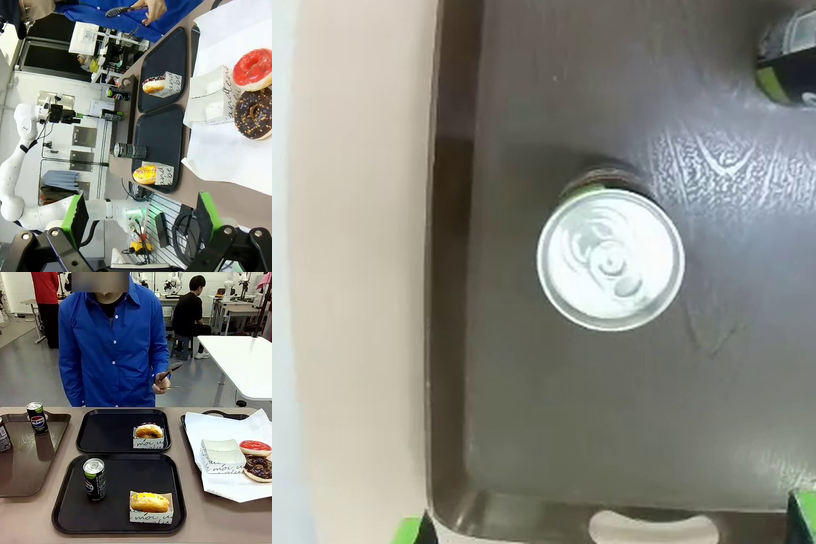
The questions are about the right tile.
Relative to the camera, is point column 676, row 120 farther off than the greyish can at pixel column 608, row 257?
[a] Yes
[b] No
[a] Yes
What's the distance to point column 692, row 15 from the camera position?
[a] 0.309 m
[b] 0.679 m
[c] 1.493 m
[a] 0.309 m
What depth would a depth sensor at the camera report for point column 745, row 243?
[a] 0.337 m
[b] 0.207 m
[a] 0.337 m
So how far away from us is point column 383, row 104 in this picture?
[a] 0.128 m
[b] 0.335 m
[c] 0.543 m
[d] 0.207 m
[b] 0.335 m
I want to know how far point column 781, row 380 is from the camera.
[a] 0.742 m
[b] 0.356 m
[b] 0.356 m
